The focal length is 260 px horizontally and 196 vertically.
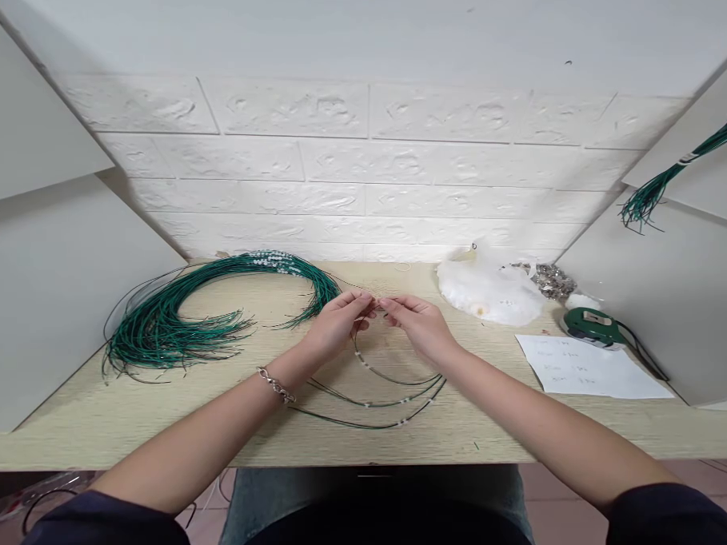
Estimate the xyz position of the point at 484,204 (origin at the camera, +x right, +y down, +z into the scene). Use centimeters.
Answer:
(20.6, -15.4, 42.8)

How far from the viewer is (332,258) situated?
1.763 ft

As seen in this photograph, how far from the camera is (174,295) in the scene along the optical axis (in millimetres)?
422

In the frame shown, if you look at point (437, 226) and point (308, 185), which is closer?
point (308, 185)

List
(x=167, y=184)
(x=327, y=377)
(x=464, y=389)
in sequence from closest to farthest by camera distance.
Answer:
1. (x=464, y=389)
2. (x=327, y=377)
3. (x=167, y=184)

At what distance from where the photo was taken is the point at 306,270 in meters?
0.465

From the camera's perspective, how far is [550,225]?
463 millimetres

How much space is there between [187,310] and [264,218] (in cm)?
23.6

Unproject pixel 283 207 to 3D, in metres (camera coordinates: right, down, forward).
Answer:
(-0.135, -0.147, 0.438)

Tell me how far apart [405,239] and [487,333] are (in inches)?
10.24

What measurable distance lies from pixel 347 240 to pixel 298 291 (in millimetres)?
158

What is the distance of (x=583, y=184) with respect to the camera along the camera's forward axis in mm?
394

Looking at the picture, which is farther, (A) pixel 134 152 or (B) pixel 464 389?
(A) pixel 134 152

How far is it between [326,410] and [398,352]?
12.4cm

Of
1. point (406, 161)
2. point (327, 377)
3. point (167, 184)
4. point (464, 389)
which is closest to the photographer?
point (464, 389)

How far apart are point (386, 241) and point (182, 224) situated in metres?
0.375

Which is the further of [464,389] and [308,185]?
[308,185]

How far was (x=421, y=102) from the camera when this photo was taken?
31.1 centimetres

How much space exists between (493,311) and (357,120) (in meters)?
0.414

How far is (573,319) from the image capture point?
14.86 inches

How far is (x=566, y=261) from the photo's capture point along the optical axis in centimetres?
50.4

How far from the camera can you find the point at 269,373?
253 mm

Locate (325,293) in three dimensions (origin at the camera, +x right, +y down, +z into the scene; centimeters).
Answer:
(-6.1, 4.6, 42.2)
